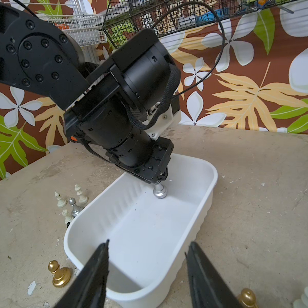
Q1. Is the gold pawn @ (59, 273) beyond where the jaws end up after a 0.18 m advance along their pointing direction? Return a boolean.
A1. false

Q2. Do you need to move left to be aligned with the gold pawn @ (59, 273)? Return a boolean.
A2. true

